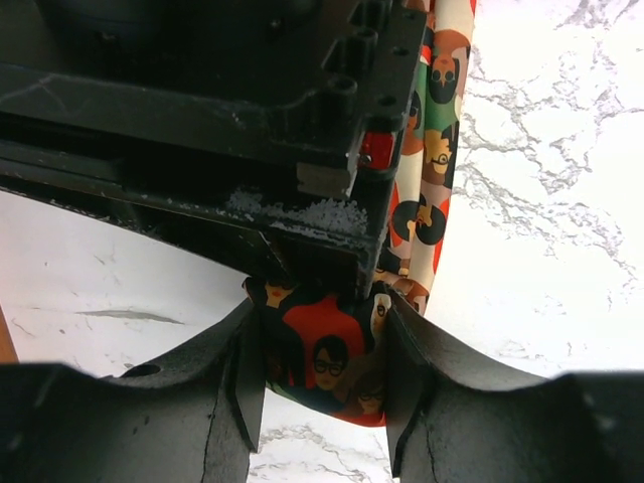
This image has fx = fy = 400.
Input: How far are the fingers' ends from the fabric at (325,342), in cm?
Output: 3.8 cm
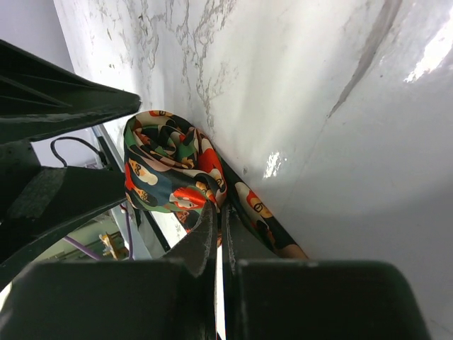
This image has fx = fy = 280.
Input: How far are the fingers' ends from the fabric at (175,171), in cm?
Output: 3.2 cm
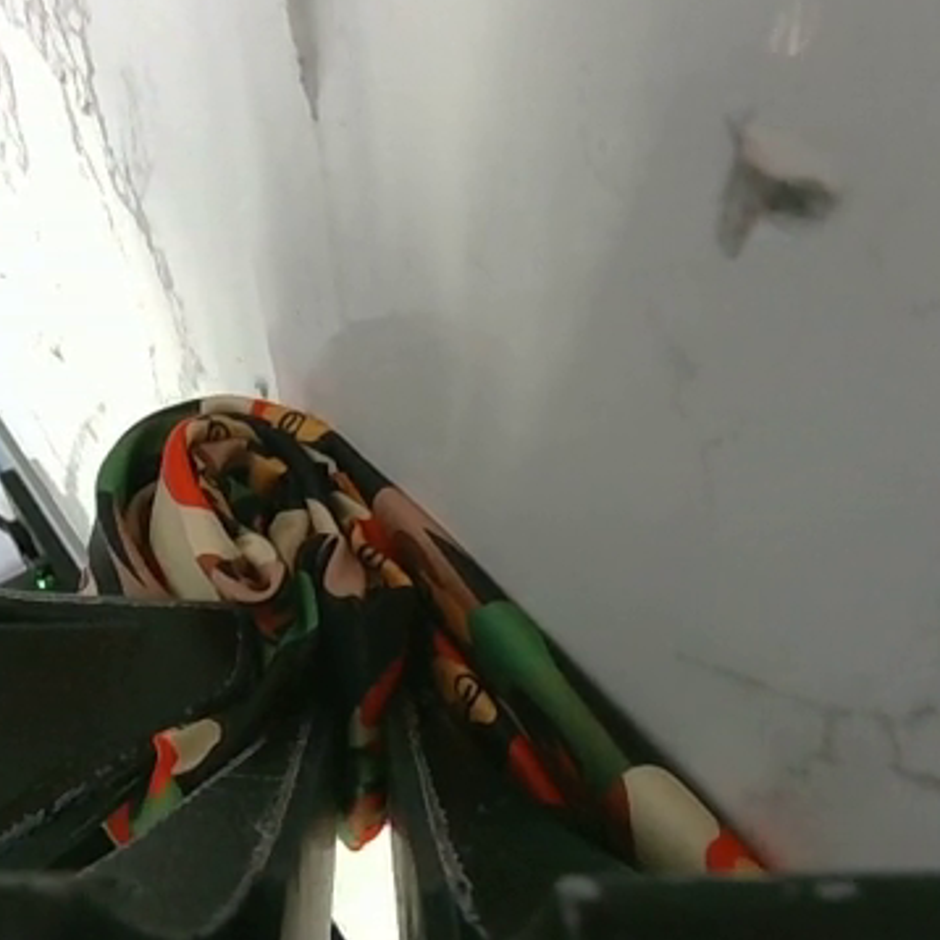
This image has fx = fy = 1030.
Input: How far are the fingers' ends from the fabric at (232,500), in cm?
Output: 3.4 cm
